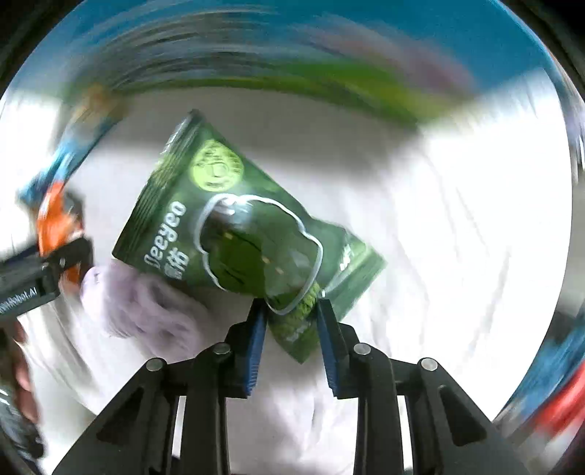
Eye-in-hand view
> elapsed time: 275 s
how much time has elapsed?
275 seconds
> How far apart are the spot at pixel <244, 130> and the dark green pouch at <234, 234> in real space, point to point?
0.07 m.
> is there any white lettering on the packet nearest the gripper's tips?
yes, it has white lettering printed on it.
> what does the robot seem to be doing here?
picking up a small packet
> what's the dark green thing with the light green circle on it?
a small sealed packet
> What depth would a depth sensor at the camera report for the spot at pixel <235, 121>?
0.12 m.
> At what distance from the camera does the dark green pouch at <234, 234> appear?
0.10 m.
